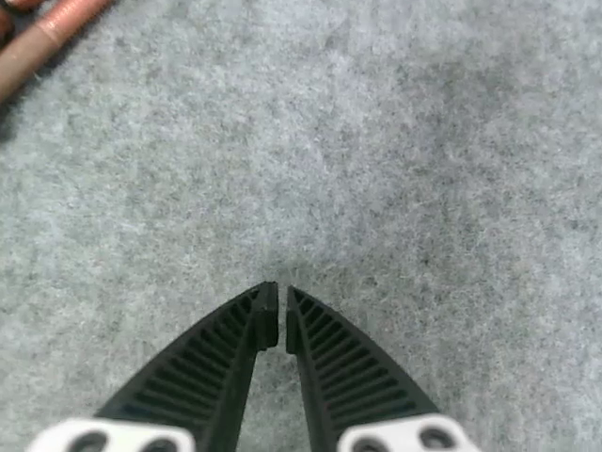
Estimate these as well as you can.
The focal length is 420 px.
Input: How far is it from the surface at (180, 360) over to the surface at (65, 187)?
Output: Just about 7.5 centimeters.
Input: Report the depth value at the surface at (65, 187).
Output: I'd estimate 13.3 centimeters.
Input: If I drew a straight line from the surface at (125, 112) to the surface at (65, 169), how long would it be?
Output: About 2.6 centimeters, straight-line.
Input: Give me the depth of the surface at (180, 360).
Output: I'd estimate 9.4 centimeters.
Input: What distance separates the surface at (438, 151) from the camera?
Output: Close to 15.0 centimeters.
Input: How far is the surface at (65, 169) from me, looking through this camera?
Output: The surface at (65, 169) sits about 13.4 centimeters away.
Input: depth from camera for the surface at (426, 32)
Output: Close to 15.3 centimeters.
